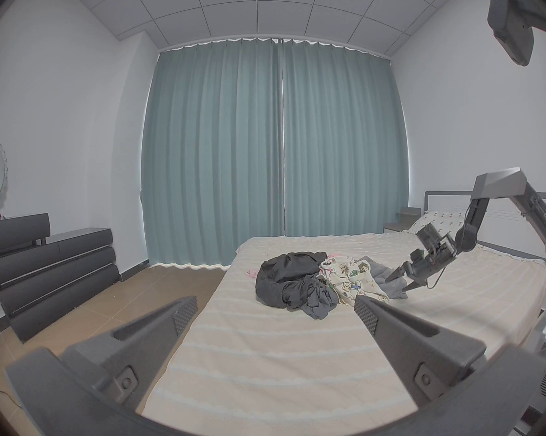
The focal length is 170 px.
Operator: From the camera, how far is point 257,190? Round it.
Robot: 177 cm.
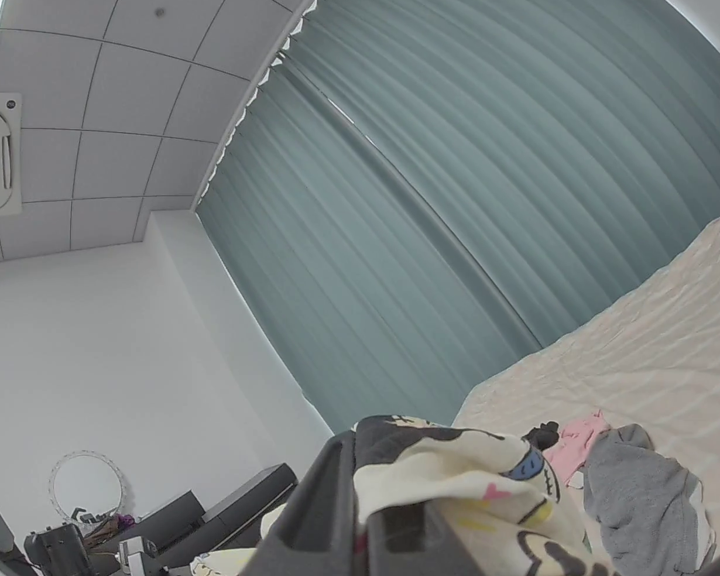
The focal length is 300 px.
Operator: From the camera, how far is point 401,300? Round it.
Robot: 177 cm.
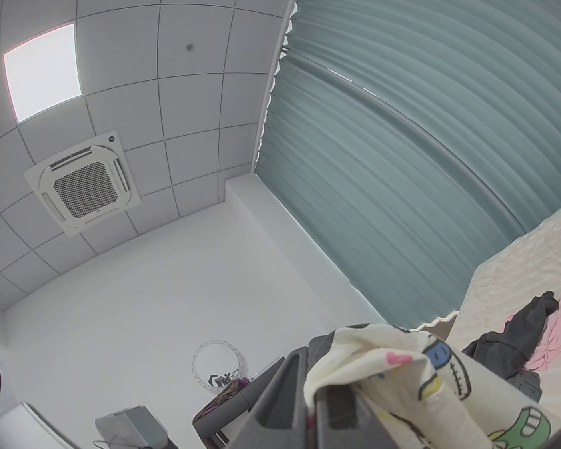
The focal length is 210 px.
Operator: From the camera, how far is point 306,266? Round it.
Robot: 225 cm.
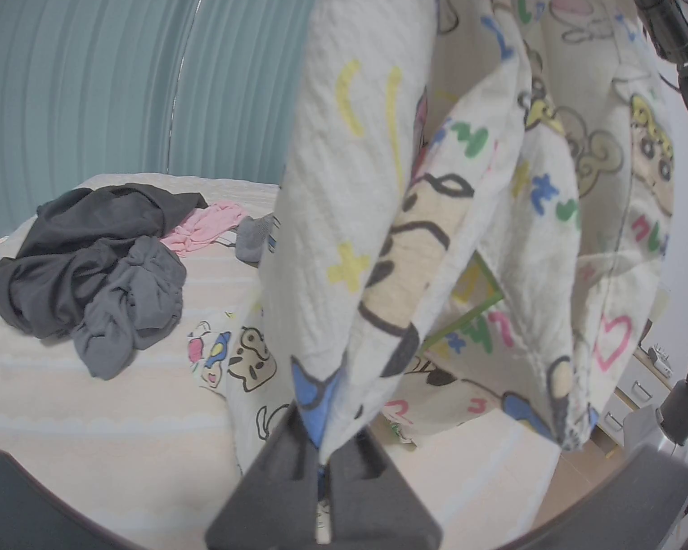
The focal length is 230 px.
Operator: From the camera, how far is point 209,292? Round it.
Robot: 31 cm.
